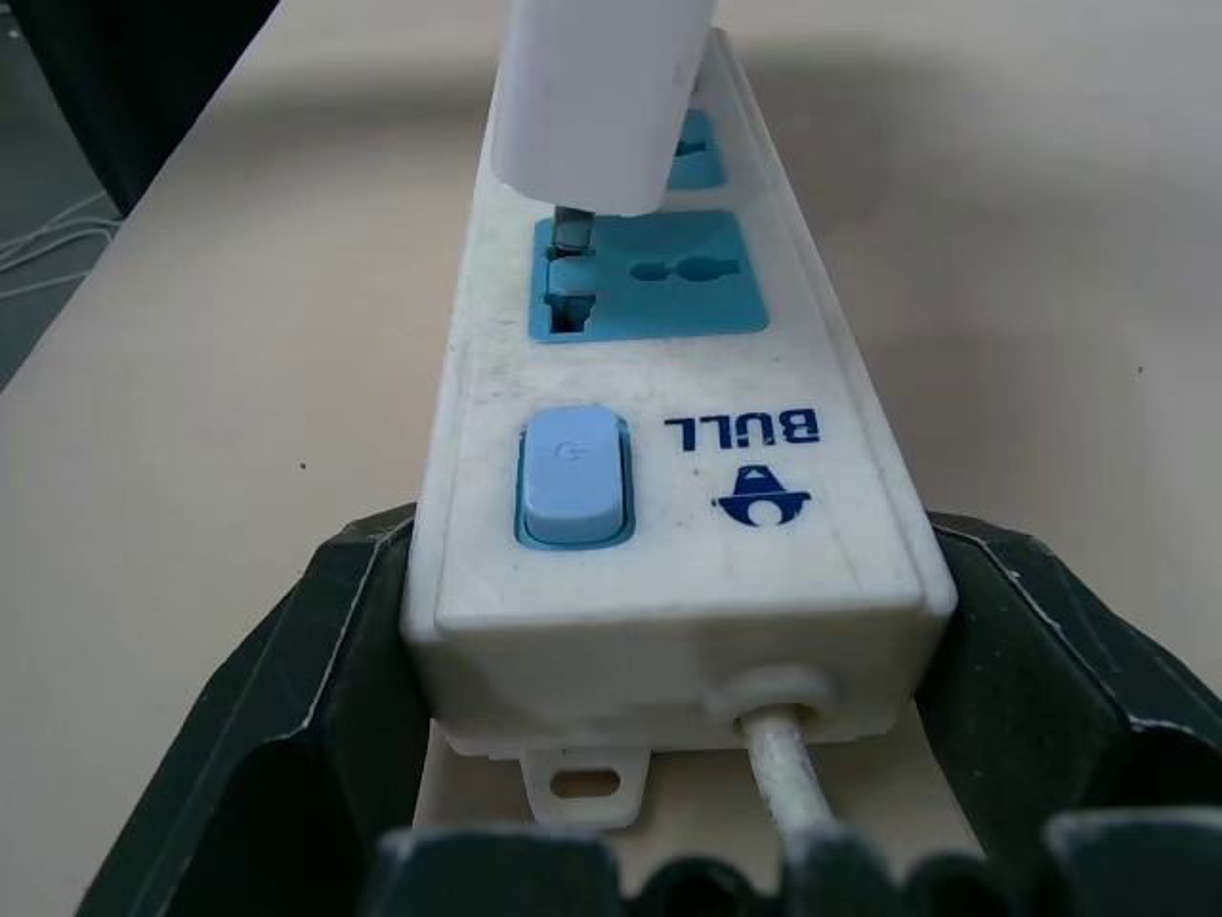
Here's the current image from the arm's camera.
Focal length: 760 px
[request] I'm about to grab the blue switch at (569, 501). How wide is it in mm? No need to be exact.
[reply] 11mm.
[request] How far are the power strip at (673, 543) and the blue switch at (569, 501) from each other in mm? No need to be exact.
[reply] 11mm.
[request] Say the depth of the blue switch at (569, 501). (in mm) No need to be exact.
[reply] 77mm.
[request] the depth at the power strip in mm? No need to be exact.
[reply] 77mm.
